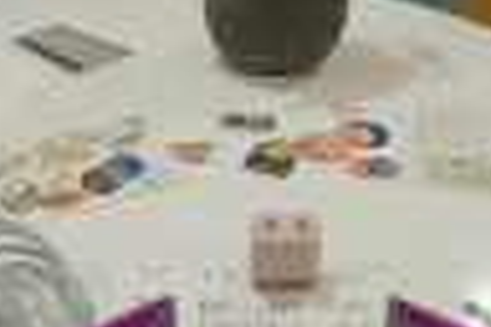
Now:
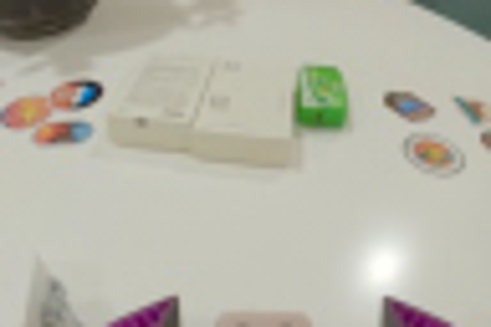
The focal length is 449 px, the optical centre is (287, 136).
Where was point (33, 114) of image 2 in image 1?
[331, 149]
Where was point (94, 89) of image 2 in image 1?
[376, 129]
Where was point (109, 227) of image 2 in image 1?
[460, 245]
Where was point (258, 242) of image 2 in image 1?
out of view
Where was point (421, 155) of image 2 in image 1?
out of view
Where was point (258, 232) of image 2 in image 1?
out of view
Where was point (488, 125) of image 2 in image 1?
out of view
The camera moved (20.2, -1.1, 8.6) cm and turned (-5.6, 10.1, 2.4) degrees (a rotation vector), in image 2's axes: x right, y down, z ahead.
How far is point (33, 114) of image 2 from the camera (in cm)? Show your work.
Same point in image 1: (331, 149)
Lens distortion: too large to triangulate
Depth by eye ≈ 37.1 cm
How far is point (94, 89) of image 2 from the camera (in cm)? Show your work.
Same point in image 1: (376, 129)
Lens distortion: too large to triangulate
Depth by eye ≈ 41.5 cm
